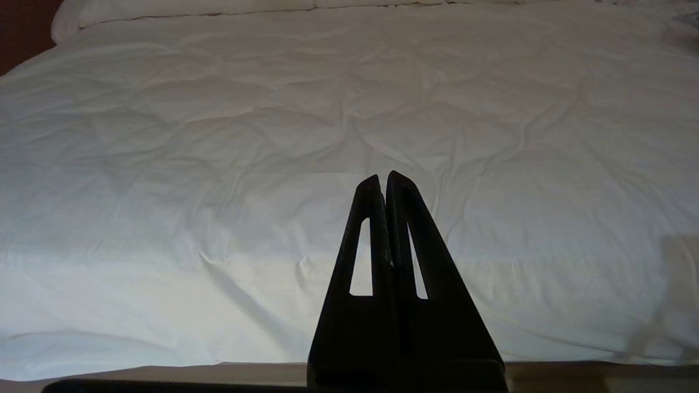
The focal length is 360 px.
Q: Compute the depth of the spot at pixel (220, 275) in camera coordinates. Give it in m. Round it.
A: Its depth is about 0.46 metres.
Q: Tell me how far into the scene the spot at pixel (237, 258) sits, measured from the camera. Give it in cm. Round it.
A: I'd say 45 centimetres.
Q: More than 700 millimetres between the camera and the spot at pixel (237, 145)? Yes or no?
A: No
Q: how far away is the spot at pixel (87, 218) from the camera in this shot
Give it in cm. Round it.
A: The spot at pixel (87, 218) sits about 48 centimetres away.
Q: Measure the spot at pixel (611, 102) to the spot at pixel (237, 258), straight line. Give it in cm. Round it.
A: Approximately 69 centimetres.
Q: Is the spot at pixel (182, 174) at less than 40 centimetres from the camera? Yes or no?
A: No
